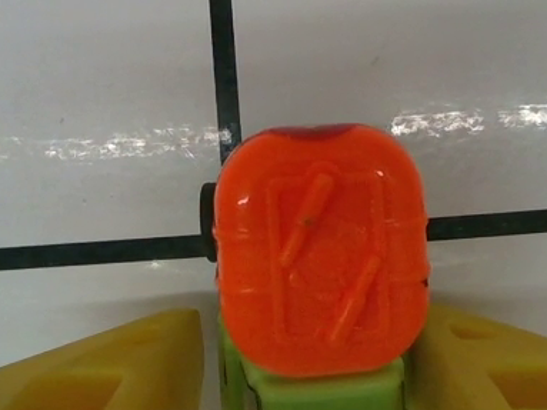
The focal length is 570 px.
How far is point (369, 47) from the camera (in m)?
0.098
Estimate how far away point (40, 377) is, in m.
0.069
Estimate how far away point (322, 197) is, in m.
0.066
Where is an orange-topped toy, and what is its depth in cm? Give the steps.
Position in the image: (320, 226)
Opposite edges: (315, 128), (329, 375)
Size in the image = √((329 − 315)² + (375 − 128)²) = 247 px
Actual size ≈ 3.0 cm
Depth = focal length × actual size ÷ size in the image = 570 × 3.0 ÷ 247 = 6.9 cm
